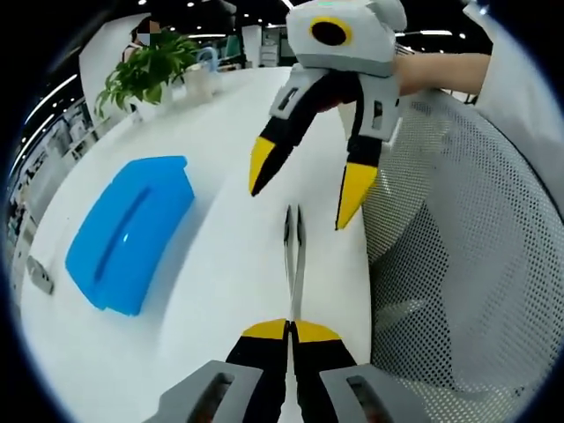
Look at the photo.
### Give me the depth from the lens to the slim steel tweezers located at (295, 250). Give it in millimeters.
About 164 mm.

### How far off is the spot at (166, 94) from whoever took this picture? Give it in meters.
About 0.40 m.

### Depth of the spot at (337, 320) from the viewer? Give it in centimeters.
About 13 cm.

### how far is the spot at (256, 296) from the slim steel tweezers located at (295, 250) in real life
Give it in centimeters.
About 5 cm.

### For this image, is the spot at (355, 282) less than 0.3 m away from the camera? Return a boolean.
True

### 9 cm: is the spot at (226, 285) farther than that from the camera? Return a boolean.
True

